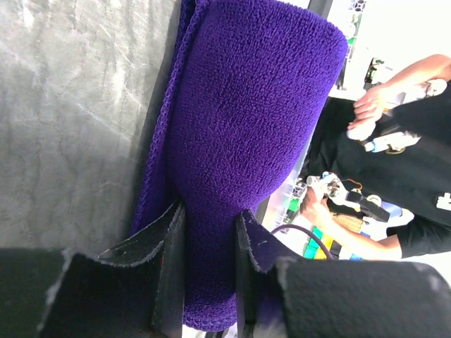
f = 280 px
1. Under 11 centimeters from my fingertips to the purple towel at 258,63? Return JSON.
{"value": true}
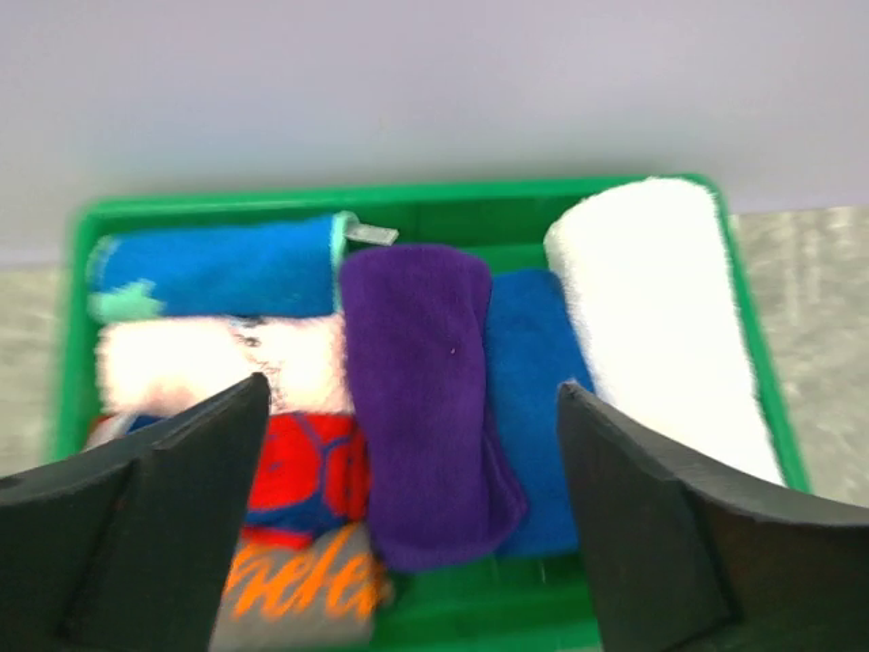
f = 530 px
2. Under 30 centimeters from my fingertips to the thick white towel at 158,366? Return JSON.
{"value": true}
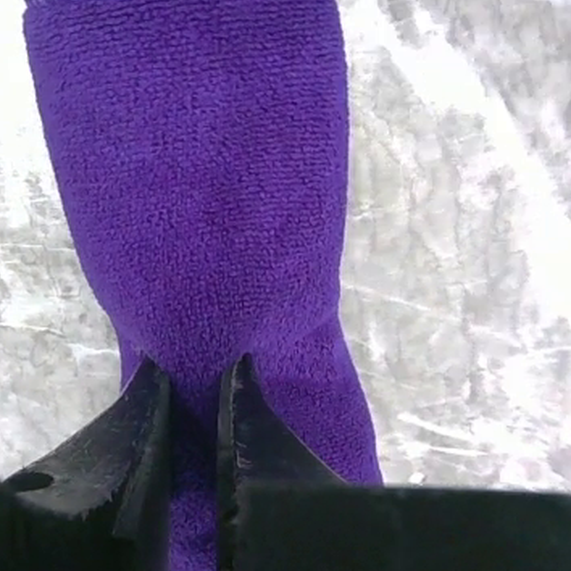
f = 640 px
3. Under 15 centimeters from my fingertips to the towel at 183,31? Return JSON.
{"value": true}
